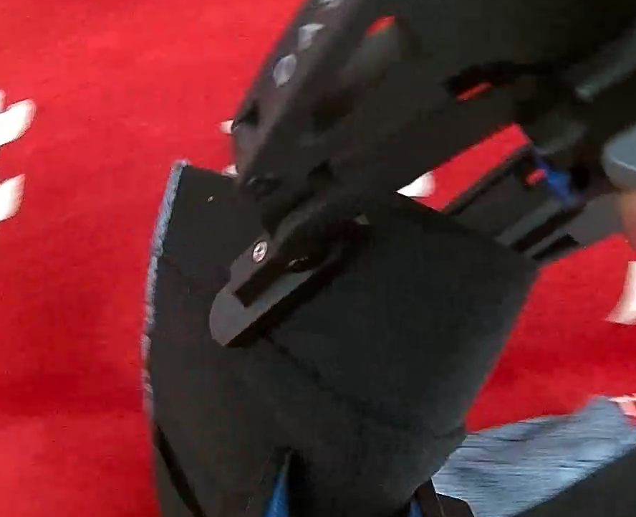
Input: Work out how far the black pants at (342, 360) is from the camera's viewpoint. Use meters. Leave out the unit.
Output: 0.107
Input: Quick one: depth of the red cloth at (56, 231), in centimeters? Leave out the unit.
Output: 30.1
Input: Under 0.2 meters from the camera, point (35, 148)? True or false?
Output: False.
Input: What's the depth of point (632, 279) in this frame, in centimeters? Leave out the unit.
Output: 35.0
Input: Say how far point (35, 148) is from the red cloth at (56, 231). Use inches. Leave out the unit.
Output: 2.8
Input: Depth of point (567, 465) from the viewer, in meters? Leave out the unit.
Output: 0.249
